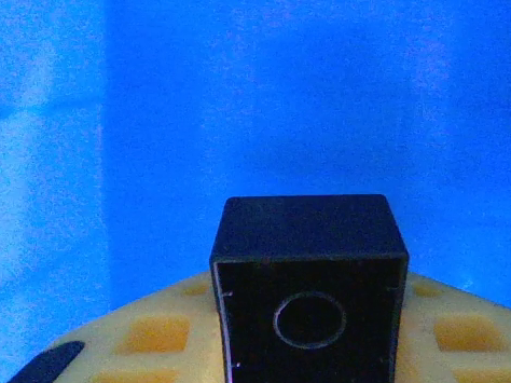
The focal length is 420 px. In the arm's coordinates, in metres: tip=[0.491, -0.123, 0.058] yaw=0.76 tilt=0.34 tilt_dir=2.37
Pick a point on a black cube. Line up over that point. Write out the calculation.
Black cube: at (309, 293)
Where the gripper would land: (310, 295)
Gap right in the picture: about 0.000 m
Gap up in the picture: about 0.011 m
Picture right, in the arm's axes = (cos(yaw), sin(yaw)) = (cos(0.76), sin(0.76)) = (0.725, 0.689)
Picture up, in the arm's axes = (-sin(yaw), cos(yaw)) = (-0.689, 0.725)
Move = gap right * picture right + gap up * picture up = 0.000 * (0.725, 0.689) + 0.011 * (-0.689, 0.725) = (-0.008, 0.008) m
New position = tip + move = (0.491, -0.123) + (-0.008, 0.008) = (0.483, -0.115) m
Distance to move = sqrt((-0.008)^2 + 0.008^2) = 0.011 m
Already lined up (within 0.02 m)? 0.011 < 0.02, so yes
